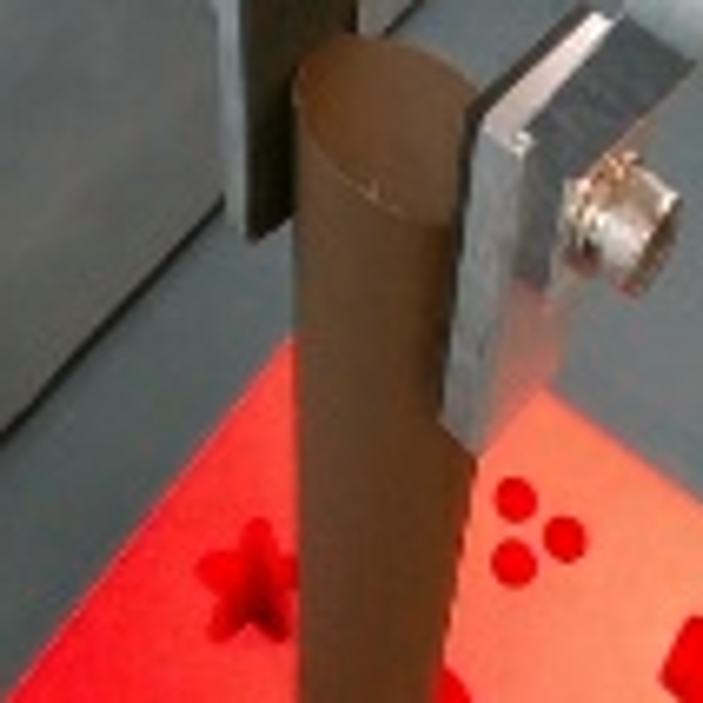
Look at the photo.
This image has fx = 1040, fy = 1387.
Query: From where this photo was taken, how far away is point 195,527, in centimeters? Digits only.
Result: 35.3
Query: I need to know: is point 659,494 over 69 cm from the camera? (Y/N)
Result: N.
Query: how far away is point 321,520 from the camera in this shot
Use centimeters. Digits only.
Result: 18.4
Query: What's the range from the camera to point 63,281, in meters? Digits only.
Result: 0.443
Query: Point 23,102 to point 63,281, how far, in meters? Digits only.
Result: 0.057
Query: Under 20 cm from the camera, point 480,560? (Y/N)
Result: N.
